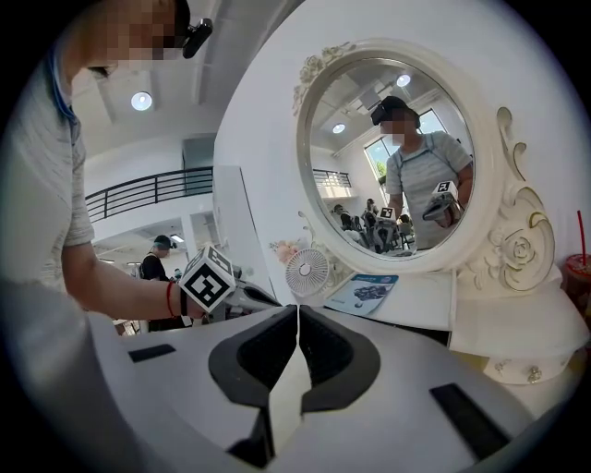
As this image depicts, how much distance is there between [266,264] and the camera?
1184 millimetres

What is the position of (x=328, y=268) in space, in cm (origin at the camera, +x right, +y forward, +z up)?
(8.4, 38.8, -8.9)

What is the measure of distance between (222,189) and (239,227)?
0.380m

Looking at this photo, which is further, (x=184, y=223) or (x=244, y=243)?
(x=184, y=223)

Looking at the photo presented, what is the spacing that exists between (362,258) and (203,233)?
3744 mm

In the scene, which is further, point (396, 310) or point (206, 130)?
point (206, 130)

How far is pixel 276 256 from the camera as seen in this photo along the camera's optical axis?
62.7 cm

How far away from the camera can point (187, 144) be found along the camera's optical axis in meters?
3.052

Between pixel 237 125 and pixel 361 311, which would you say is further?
pixel 237 125

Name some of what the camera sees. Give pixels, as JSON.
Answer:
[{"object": "lid", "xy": [579, 264]}]

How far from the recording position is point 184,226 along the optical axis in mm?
2731

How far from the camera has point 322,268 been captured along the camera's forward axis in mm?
396

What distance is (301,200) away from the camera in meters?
0.499

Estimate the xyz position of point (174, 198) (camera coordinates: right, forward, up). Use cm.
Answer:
(-309.0, 271.0, 96.7)

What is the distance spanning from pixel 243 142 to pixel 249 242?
0.899m

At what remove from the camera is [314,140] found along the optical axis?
0.454 m

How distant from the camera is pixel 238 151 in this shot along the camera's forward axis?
1.208m

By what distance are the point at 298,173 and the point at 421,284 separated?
47.9cm
